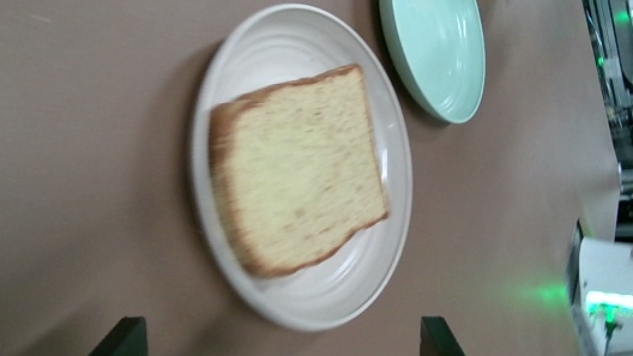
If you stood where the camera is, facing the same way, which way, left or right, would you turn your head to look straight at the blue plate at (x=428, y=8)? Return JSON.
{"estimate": "right"}
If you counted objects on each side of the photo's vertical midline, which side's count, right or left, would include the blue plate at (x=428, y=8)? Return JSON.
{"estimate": "right"}
